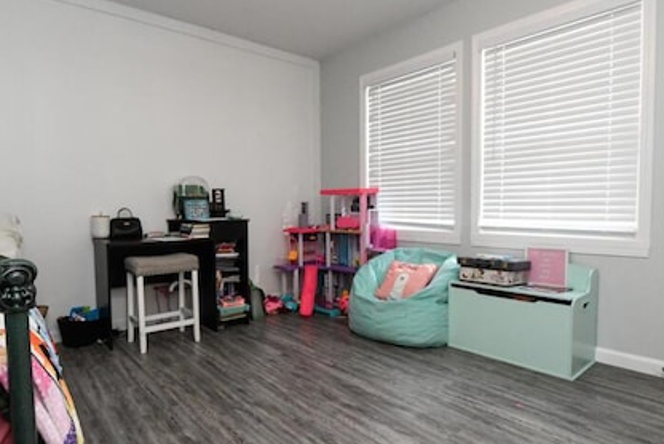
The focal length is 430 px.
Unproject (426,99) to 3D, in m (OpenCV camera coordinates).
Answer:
(0.75, -0.99, 3.59)

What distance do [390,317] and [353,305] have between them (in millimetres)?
360

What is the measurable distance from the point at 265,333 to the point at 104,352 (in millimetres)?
1137

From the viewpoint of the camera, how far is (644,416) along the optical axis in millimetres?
2057

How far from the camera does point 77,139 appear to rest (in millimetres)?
3018

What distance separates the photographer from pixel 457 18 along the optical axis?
131 inches

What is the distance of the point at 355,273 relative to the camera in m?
3.72

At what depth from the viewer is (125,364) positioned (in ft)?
8.42

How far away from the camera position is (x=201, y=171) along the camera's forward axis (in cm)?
368

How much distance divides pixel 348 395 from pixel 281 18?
2881mm

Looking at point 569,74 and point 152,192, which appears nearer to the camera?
point 569,74

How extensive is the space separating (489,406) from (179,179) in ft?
9.16

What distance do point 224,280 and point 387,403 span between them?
1837mm

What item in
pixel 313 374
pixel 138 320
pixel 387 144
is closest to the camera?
pixel 313 374

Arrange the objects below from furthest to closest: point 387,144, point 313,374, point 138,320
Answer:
point 387,144 → point 138,320 → point 313,374

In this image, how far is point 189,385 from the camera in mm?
2296

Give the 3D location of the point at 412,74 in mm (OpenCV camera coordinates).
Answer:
(654, -1225, 3683)

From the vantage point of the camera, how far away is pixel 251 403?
2.11m

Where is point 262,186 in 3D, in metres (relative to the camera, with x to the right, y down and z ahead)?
(-0.68, -0.34, 4.09)

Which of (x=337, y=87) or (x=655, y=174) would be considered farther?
(x=337, y=87)

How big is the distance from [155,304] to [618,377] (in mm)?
3191

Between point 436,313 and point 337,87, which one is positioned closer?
point 436,313

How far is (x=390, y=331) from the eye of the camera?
2992mm
